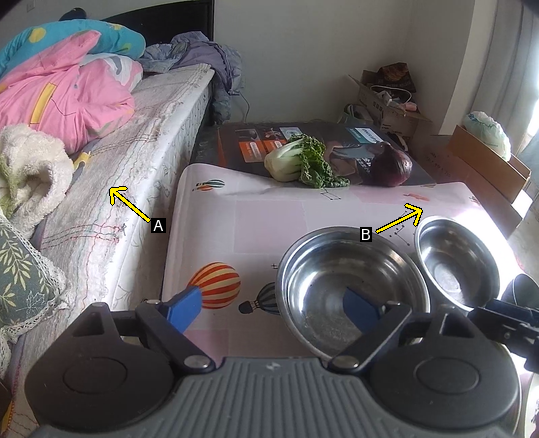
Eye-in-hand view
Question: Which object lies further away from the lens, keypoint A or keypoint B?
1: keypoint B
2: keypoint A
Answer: 1

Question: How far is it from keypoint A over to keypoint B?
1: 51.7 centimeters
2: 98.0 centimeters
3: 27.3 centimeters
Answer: 1

